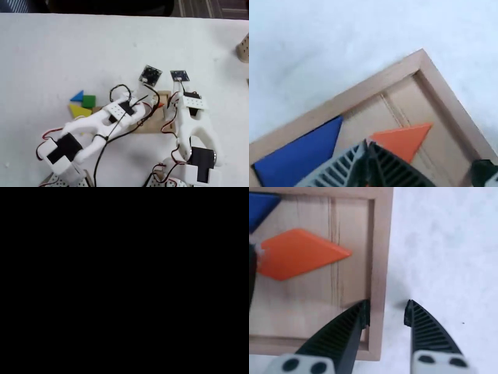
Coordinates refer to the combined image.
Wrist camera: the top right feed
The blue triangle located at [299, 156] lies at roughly 147 millimeters from the camera.
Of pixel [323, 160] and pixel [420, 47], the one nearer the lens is pixel [323, 160].
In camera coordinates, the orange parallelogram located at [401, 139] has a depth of 157 millimeters.
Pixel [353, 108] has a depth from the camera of 161 millimeters.
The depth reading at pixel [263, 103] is 155 millimeters.
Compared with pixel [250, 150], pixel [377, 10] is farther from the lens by 34 millimeters.
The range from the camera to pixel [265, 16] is 170 millimeters.
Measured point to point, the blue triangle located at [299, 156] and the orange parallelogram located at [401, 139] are 56 millimeters apart.
